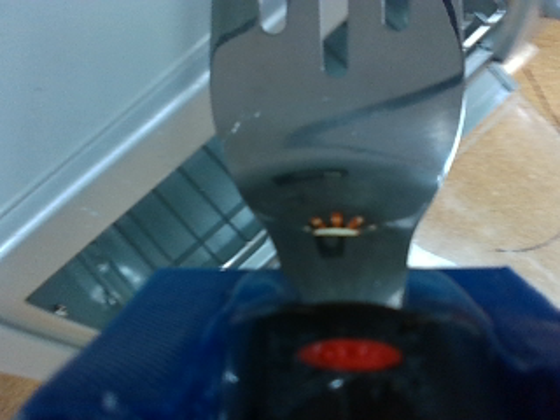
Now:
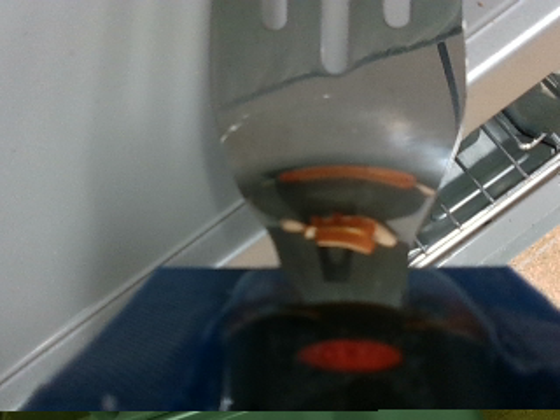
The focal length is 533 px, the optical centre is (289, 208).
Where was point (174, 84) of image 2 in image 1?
out of view
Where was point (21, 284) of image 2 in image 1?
[126, 51]
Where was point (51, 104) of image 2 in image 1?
out of view
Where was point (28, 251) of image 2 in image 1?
[128, 29]
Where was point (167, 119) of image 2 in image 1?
out of view
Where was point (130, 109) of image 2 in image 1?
out of view
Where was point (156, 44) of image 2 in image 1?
out of view
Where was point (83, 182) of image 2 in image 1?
out of view
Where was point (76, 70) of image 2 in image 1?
out of view
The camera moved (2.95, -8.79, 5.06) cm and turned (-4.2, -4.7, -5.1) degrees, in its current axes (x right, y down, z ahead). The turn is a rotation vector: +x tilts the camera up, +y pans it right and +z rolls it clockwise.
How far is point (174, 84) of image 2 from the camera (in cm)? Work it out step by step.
Same point in image 1: out of view, so can't triangulate
Estimated depth: about 13.3 cm
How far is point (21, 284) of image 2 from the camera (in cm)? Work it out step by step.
Same point in image 1: (126, 51)
Lens distortion: small
Without the rotation = (126, 51) rotated by (4.2, 4.7, 5.1) degrees = (185, -1)
Disparity in y = -1 - 284 = -285 px
Pixels from centre = -1 - 208 = -209 px
Depth = (focal length * move down - pixels from centre * move ahead) / disparity = (533 * (-8.79) - (-209) * 5.06) / (-285) = (-4685.07 - (-1057.54)) / (-285) = -3627.53 / (-285) = 12.7 cm
